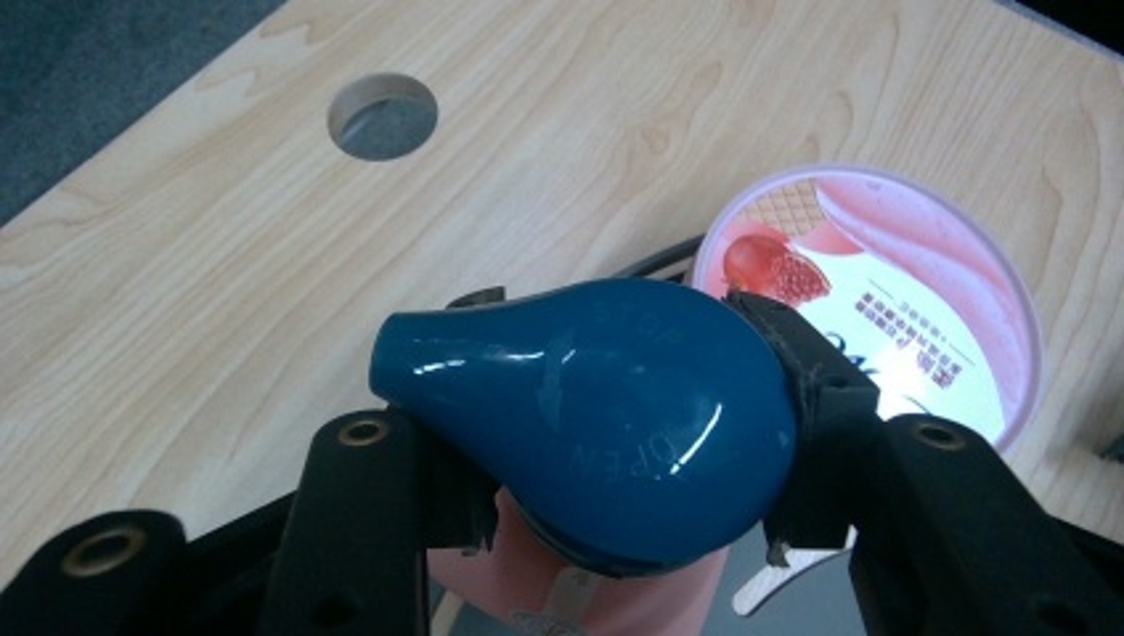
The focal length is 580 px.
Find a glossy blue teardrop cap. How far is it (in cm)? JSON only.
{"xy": [597, 409], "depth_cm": 7.4}
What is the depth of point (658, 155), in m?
0.261
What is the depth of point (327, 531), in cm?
5.7
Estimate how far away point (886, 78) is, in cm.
28.2
